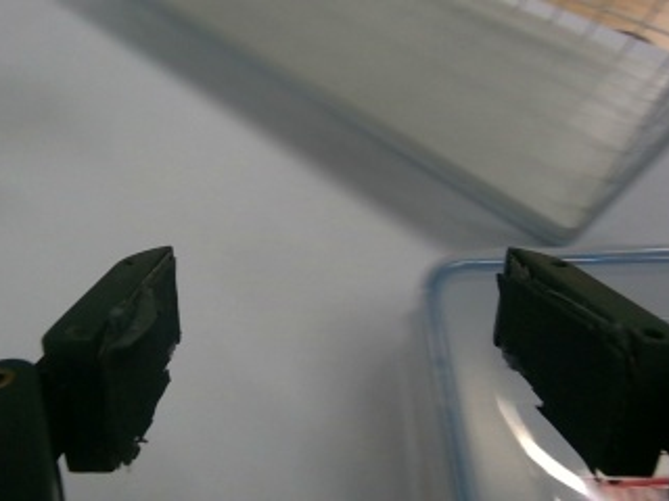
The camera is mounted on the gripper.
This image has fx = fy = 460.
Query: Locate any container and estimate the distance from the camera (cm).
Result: [483, 366], 22.4 cm
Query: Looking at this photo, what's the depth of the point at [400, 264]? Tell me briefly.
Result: Roughly 24.9 cm from the viewpoint.
